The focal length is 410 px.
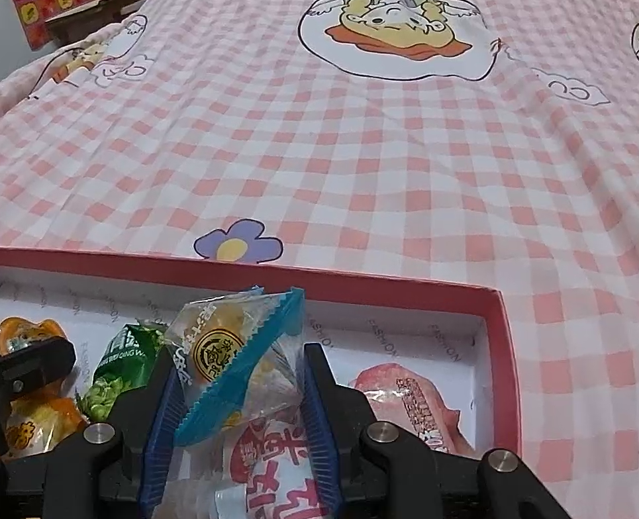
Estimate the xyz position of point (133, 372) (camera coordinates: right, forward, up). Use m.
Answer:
(-0.062, 0.125, -0.039)

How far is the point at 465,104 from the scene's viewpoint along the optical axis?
33.1 cm

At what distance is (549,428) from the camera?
0.133m

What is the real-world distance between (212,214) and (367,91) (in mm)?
206

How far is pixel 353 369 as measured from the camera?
156mm

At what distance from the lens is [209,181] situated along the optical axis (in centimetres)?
26.2

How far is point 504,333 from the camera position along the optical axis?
0.130 meters

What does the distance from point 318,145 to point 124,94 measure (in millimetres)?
256

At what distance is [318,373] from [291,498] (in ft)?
0.104

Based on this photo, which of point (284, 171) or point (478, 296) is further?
point (284, 171)

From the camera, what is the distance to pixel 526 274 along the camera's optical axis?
0.189m

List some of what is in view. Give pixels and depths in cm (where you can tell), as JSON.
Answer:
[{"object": "red-rimmed box", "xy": [506, 337], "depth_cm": 12.9}, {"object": "jelly cup", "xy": [29, 333]}]

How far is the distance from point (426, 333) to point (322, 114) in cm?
22.7

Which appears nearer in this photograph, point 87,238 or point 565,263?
point 565,263

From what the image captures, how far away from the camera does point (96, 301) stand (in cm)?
18.4

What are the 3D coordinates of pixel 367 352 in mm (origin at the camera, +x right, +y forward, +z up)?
(20, 160, -37)

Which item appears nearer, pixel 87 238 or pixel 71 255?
pixel 71 255

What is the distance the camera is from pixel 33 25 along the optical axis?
1.363 meters
